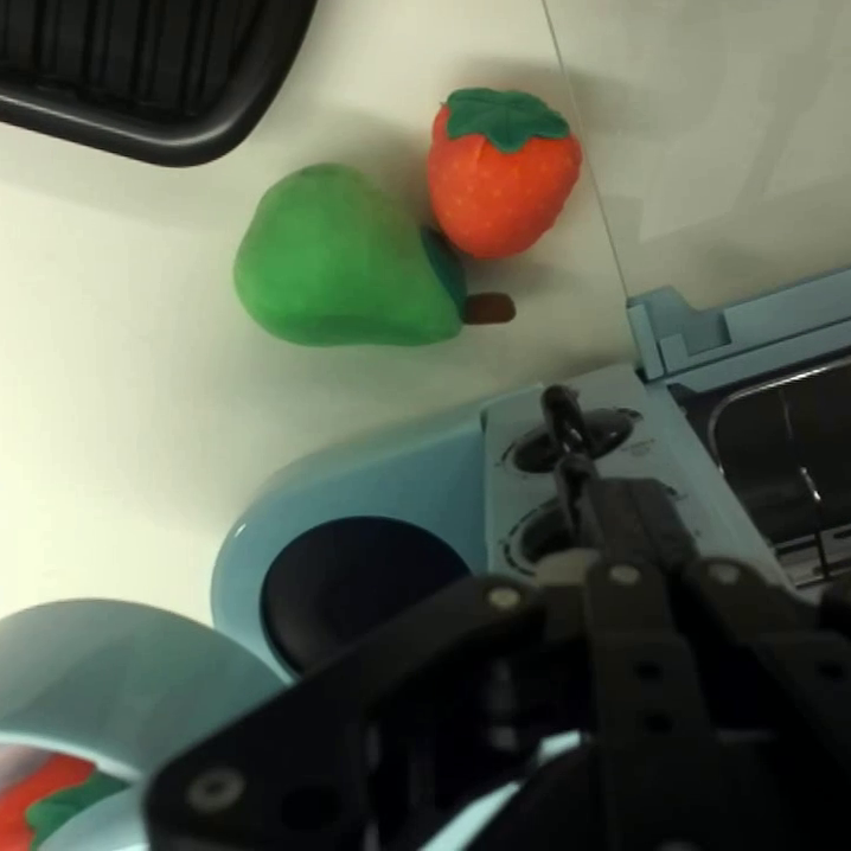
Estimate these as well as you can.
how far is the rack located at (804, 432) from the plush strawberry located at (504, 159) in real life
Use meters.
0.154

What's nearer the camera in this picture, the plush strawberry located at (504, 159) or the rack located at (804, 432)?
plush strawberry

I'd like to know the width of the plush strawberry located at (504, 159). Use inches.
1.9

